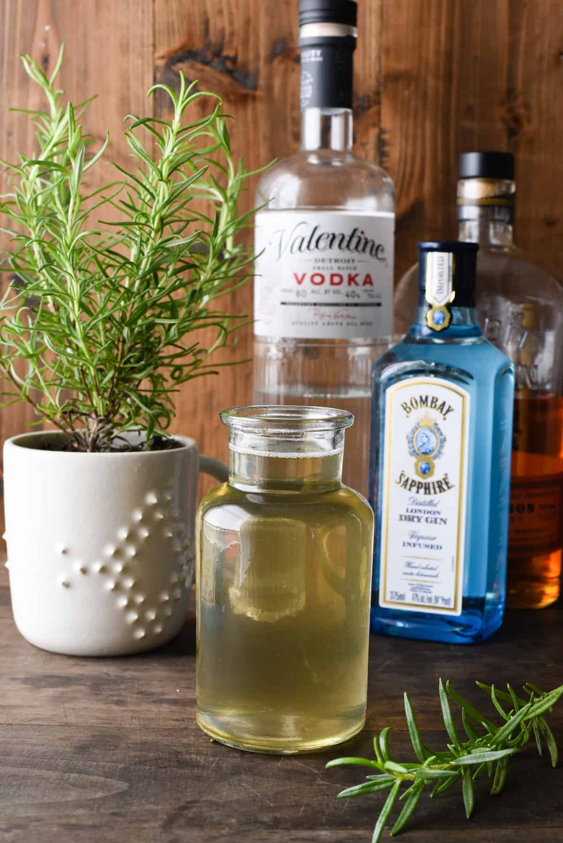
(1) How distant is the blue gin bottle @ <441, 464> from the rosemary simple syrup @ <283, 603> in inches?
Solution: 6.1
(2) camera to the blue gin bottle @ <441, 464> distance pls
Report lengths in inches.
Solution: 28.7
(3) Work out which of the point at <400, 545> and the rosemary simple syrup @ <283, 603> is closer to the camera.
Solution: rosemary simple syrup @ <283, 603>
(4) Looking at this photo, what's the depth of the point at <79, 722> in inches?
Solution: 25.1
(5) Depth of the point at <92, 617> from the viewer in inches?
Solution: 27.5
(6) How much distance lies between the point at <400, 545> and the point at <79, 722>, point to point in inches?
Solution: 7.8
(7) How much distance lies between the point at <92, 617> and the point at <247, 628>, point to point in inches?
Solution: 4.6
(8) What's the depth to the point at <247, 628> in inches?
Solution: 24.1
